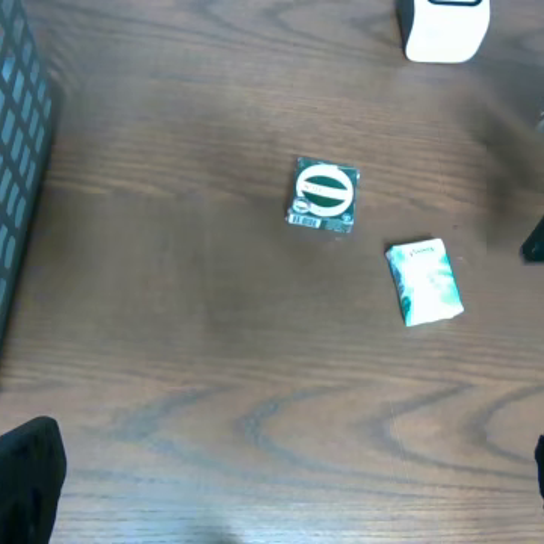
(1) If the picture were flipped upside down, would the teal packet at pixel x=419, y=262 be below the white barcode scanner?
Solution: no
(2) To slide the white barcode scanner away from the centre of the photo, which side of it should I push, left or right?
Solution: left
